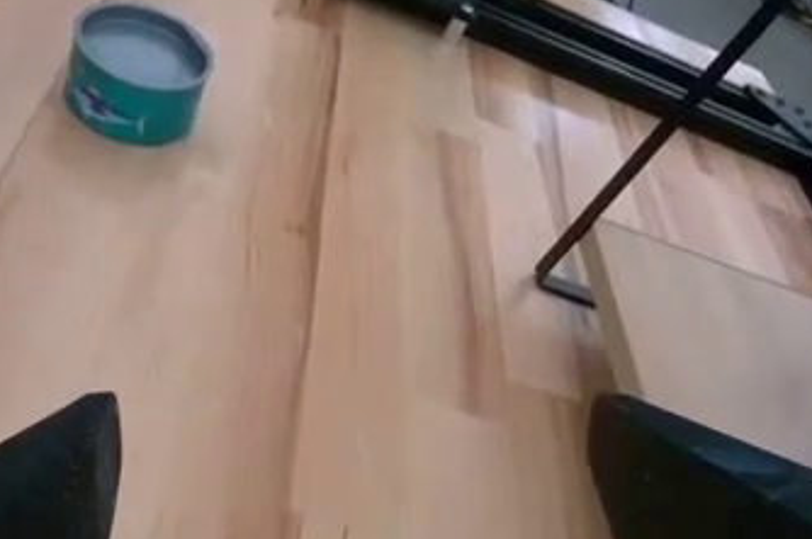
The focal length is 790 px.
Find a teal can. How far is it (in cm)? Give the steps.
Location: (139, 66)
Endpoints: (72, 58), (202, 91)
Size in the image = √((202 − 72)² + (91 − 58)²) = 134 px
Actual size ≈ 5.7 cm
Depth = focal length × actual size / size in the image = 790 × 5.7 / 134 = 33.6 cm
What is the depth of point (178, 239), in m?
0.332
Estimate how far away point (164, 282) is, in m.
0.312
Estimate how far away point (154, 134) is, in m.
0.358
